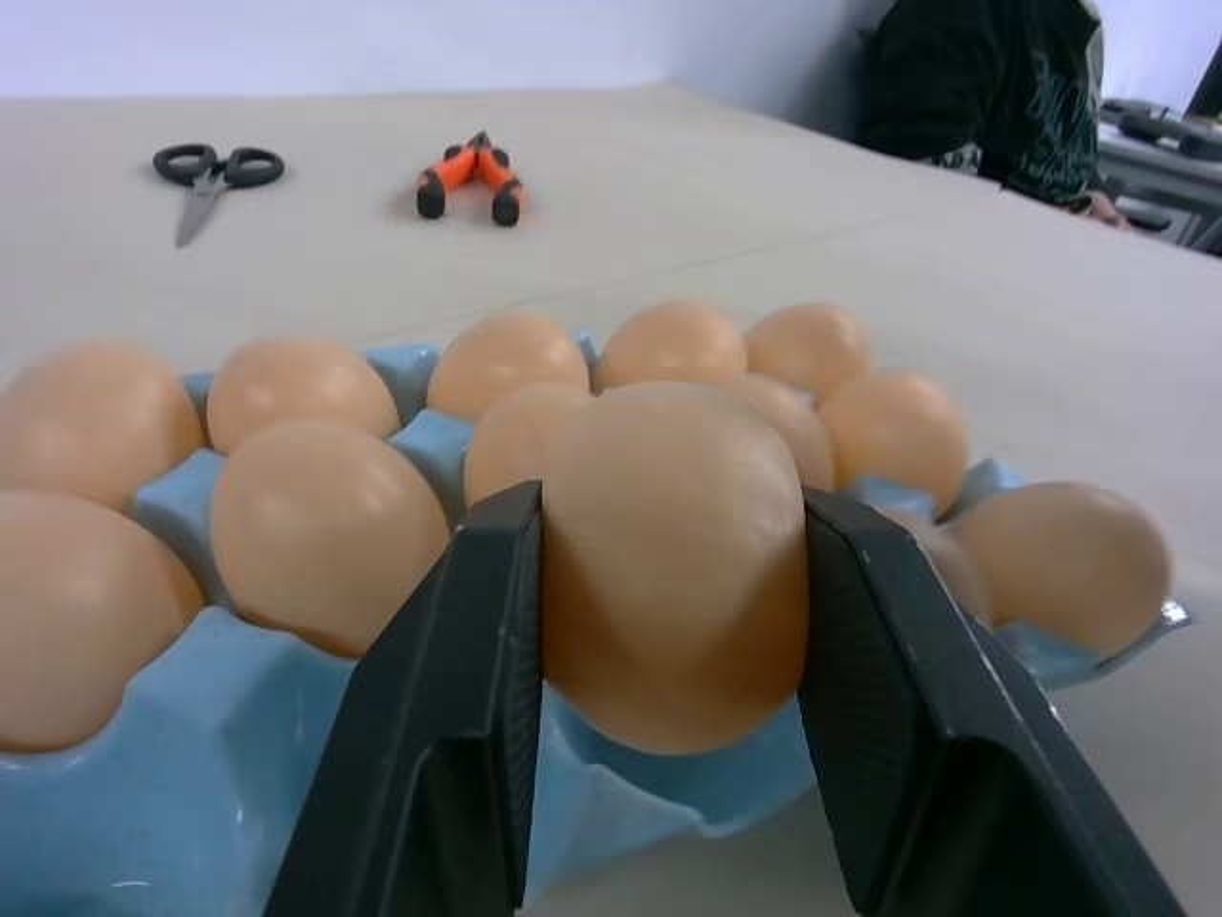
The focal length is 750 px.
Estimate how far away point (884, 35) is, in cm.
90.8
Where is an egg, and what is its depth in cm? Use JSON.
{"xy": [676, 610], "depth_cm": 8.2}
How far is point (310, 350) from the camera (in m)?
0.172
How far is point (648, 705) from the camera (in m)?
0.084
